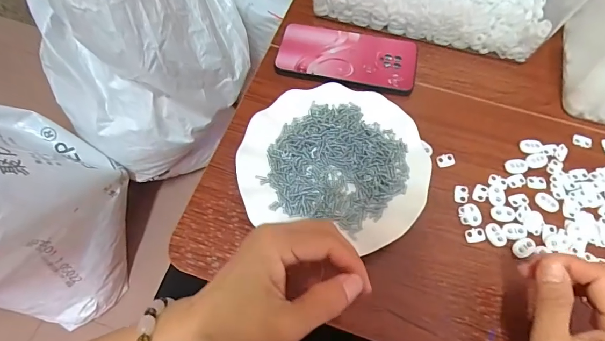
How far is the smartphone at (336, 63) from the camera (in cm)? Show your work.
Edges: (280, 44), (415, 69)
Real size parallel to the image plane ~ 16.7 cm
Apparent size = sqrt((415 - 280)**2 + (69 - 44)**2) = 137 px
Focal length ~ 370 px
Distance from the camera = focal length * real size / apparent size = 370 * 16.7 / 137 = 45.1 cm
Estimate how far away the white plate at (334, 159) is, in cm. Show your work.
Edges: (235, 169), (431, 169)
Real size parallel to the image plane ~ 20.2 cm
Apparent size = 431 - 235 = 196 px
Distance from the camera = focal length * real size / apparent size = 370 * 20.2 / 196 = 38.1 cm
